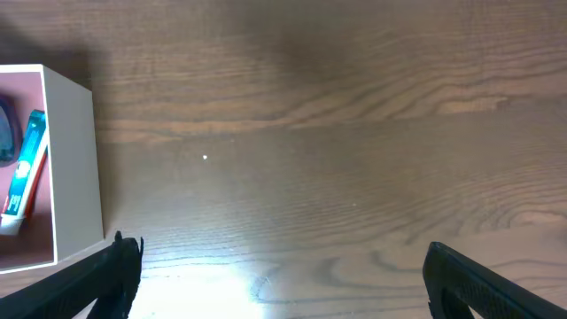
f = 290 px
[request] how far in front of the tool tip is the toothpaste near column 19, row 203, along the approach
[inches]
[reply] 7.8
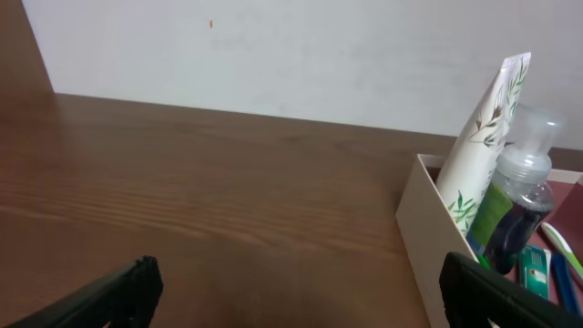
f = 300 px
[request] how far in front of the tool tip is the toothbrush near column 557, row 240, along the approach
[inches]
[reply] 7.8
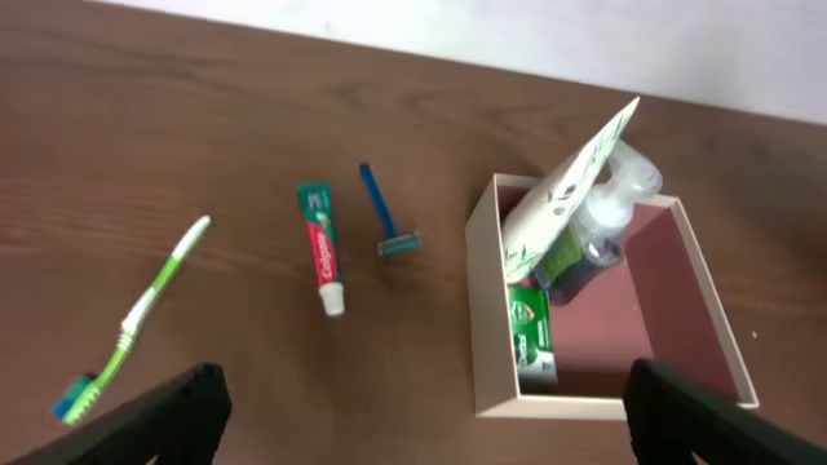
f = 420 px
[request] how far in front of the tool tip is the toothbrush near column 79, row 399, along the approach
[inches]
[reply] 5.8
